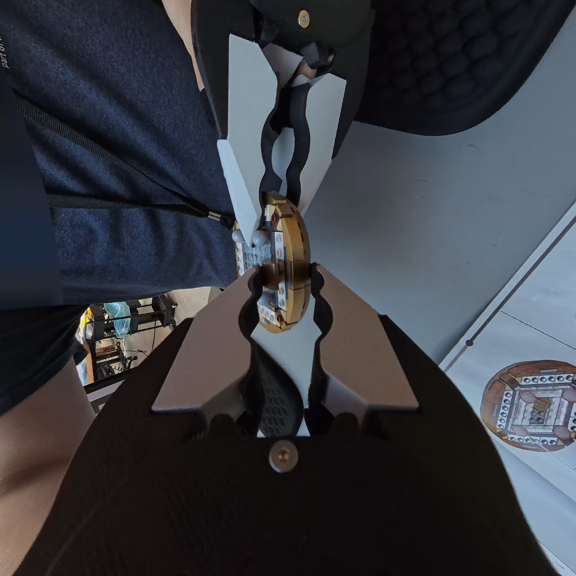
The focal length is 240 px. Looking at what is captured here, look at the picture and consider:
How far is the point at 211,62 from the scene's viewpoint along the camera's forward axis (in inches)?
4.21

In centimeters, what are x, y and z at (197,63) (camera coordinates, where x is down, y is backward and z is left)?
(-10.3, -11.1, 4.1)

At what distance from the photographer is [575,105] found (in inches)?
5.91

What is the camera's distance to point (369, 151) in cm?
24.3

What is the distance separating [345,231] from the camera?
27.2 centimetres

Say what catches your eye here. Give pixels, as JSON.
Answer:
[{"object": "black mesh chair", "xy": [452, 62]}]

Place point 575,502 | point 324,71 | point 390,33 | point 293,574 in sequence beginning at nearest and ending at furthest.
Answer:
point 293,574 < point 324,71 < point 575,502 < point 390,33

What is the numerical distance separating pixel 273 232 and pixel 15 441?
279 mm

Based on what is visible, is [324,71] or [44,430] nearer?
[324,71]

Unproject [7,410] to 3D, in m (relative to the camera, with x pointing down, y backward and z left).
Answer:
(0.107, -0.209, 0.243)

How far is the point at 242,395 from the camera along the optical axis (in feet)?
0.234

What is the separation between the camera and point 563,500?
173 millimetres

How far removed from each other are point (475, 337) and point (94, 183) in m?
0.381

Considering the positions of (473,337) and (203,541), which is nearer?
(203,541)

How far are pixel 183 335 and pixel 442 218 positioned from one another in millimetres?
221

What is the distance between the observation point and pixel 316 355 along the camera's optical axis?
7.8 cm

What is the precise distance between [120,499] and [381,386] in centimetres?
6.3

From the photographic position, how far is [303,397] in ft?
1.153
